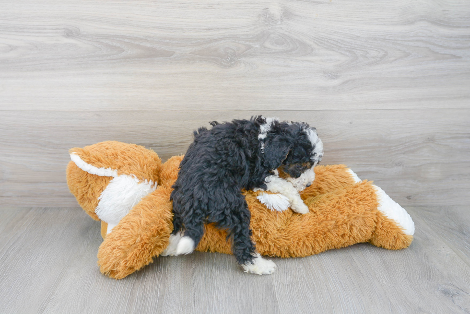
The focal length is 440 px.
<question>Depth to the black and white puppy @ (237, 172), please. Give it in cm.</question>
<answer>82.3</answer>
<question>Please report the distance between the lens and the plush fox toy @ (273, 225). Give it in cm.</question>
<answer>86.0</answer>
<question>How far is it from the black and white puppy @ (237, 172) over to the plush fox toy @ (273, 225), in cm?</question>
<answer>13.3</answer>
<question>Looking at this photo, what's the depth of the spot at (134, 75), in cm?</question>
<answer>99.2</answer>
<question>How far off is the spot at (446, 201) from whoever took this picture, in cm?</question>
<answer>113.7</answer>
